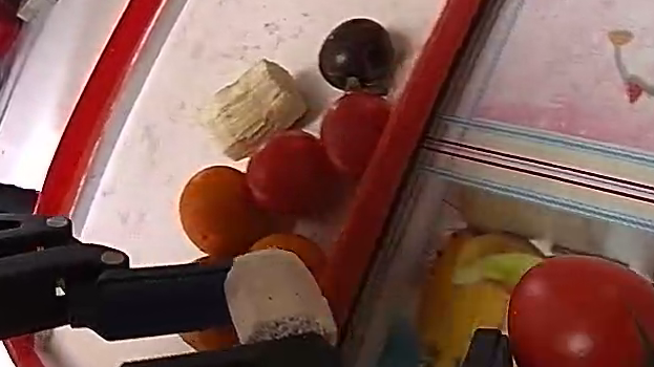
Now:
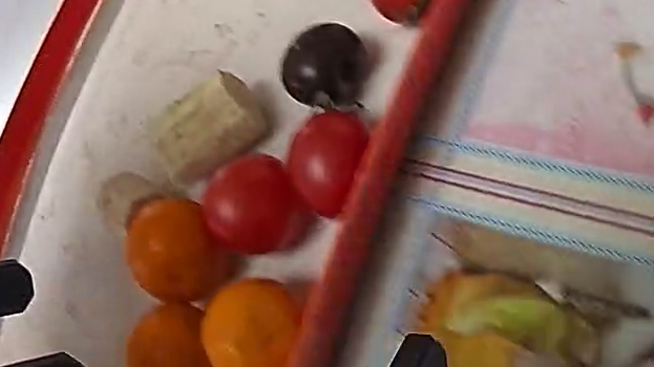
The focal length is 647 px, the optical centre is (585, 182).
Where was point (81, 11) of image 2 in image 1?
[144, 13]
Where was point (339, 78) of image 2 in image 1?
[367, 64]
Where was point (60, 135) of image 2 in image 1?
[123, 123]
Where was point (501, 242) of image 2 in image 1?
[502, 206]
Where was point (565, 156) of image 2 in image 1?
[560, 131]
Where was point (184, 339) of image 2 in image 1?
hidden
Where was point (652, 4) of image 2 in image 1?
out of view
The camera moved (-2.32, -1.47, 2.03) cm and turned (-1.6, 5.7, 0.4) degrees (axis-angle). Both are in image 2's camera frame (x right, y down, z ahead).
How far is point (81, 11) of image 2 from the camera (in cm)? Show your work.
In image 1: (144, 13)
Lens distortion: too large to triangulate
Depth ≈ 22.9 cm
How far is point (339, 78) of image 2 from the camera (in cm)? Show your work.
In image 1: (367, 64)
Lens distortion: too large to triangulate
Depth ≈ 19.2 cm
